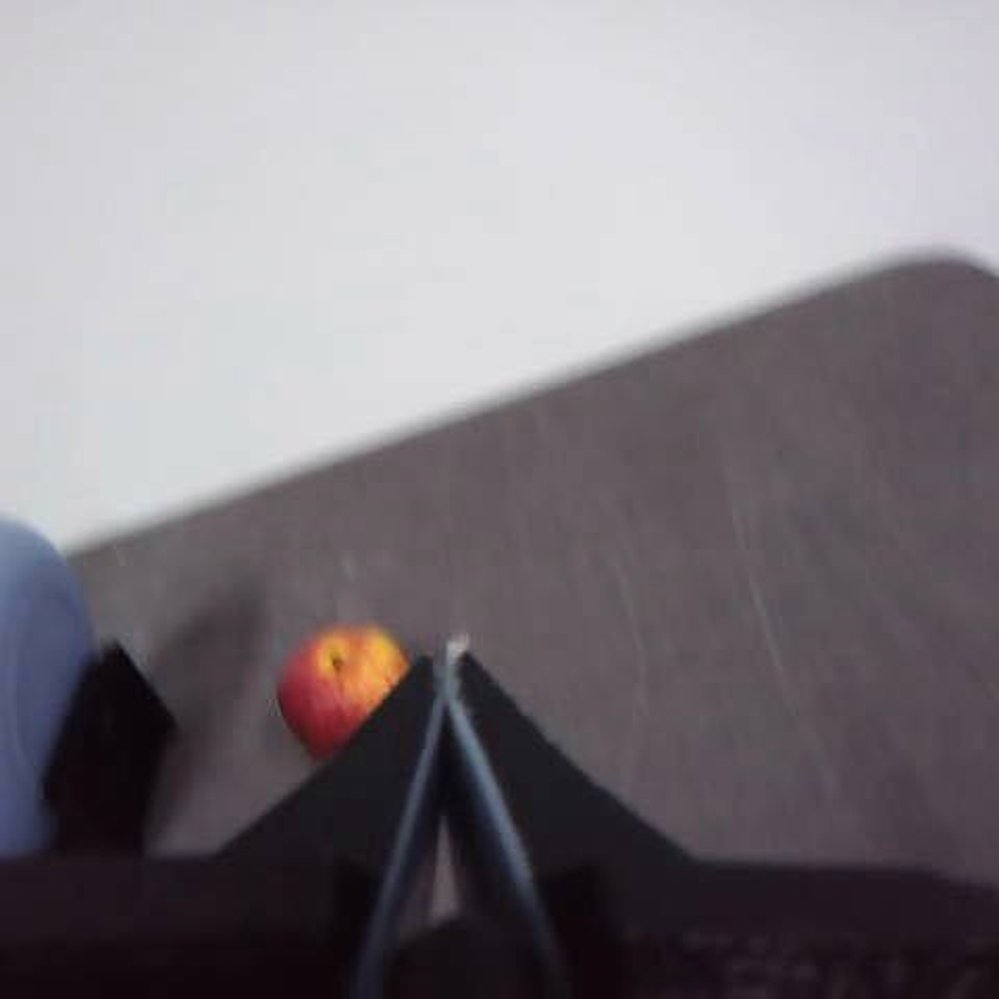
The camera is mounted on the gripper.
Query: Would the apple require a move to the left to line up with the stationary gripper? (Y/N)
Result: N.
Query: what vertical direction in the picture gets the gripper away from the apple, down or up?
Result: Up.
